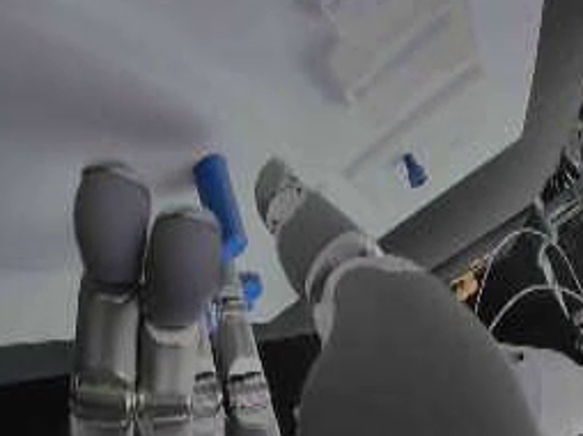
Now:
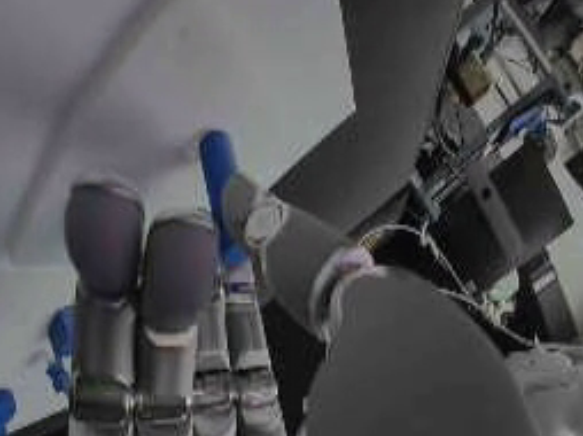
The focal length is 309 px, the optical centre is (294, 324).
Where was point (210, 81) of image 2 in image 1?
[467, 110]
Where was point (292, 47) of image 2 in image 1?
[503, 98]
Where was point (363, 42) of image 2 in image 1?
[534, 97]
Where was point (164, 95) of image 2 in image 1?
[450, 113]
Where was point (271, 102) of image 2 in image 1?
[484, 126]
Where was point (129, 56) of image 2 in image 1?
[449, 91]
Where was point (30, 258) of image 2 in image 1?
[351, 179]
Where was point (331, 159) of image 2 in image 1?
[495, 168]
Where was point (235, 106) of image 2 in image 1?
[469, 125]
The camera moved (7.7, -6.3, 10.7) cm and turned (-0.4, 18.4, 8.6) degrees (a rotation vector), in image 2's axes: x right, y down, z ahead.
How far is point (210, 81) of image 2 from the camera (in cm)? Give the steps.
Match in image 1: (467, 110)
Lens distortion: too large to triangulate
Estimated depth: about 10.8 cm
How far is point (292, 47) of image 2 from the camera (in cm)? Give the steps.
Match in image 1: (503, 98)
Lens distortion: too large to triangulate
Estimated depth: about 12.0 cm
